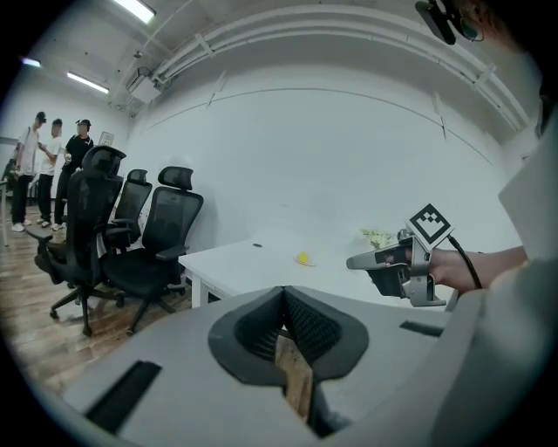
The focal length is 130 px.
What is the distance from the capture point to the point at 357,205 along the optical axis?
2.625ft

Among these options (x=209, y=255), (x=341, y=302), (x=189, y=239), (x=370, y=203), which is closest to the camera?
(x=341, y=302)

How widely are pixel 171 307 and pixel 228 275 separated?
38.60 inches

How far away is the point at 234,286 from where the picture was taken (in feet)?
1.180

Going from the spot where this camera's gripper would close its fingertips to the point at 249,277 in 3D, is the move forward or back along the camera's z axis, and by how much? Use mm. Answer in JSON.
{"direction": "forward", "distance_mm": 330}

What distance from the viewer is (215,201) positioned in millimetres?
1072

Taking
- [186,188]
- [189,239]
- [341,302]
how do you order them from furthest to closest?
1. [189,239]
2. [186,188]
3. [341,302]

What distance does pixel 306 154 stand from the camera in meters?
0.874

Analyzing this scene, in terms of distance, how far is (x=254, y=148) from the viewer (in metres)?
0.975

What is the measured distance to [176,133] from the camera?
1.251 m

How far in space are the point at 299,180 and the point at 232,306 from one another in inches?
35.81

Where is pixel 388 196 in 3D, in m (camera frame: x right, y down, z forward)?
(0.741, -0.180, 0.737)

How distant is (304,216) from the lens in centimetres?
89.2

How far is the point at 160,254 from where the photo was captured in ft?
1.724

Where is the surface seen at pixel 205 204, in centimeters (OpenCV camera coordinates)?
(-67.3, -16.9, 110.2)

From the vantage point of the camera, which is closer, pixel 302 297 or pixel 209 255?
pixel 302 297

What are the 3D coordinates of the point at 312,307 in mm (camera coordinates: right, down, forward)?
(21, 52, 72)

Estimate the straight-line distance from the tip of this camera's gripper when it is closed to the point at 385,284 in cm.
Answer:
19.5

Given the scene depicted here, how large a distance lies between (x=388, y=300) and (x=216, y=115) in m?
1.955

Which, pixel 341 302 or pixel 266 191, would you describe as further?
pixel 266 191

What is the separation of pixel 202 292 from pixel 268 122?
1237 mm

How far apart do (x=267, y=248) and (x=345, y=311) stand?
0.800 m

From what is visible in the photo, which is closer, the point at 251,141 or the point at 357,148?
the point at 357,148

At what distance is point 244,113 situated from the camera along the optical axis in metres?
0.996

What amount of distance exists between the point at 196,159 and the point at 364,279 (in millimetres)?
1709

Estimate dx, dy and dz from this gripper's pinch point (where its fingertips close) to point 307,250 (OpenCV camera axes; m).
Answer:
(0.186, 0.133, 0.782)

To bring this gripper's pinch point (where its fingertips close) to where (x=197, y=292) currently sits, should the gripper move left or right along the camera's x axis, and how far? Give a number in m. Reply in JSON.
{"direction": "left", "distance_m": 0.327}
